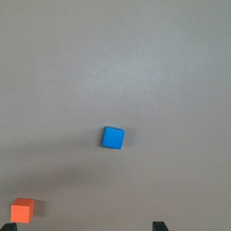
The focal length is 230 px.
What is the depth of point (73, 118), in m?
0.632
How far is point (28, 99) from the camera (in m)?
0.621
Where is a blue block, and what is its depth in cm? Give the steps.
Pixel: (114, 137)
Opposite edges: (102, 136), (123, 140)
Size in pixels = sqrt((123 - 102)^2 + (140 - 136)^2) = 21 px
Physical size ≈ 5.5 cm
Distance from the camera = focal length * physical size / size in pixels = 230 * 5.5 / 21 = 60.2 cm
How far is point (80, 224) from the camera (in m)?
0.688
